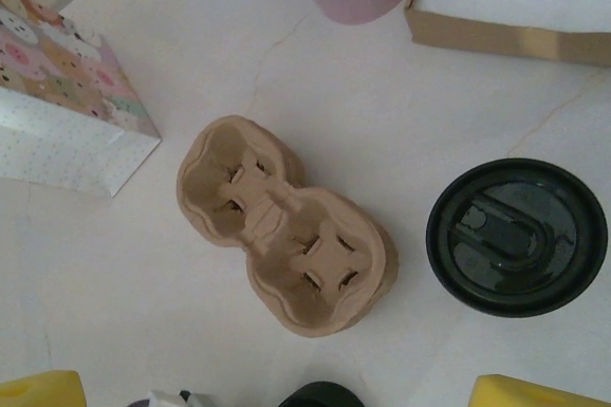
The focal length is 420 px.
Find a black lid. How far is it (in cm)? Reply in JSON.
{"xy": [516, 238], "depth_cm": 21.8}
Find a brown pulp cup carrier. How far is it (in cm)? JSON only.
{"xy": [320, 258], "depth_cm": 36.5}
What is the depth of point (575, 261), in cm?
20.8
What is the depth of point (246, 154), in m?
0.405
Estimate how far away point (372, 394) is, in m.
0.375
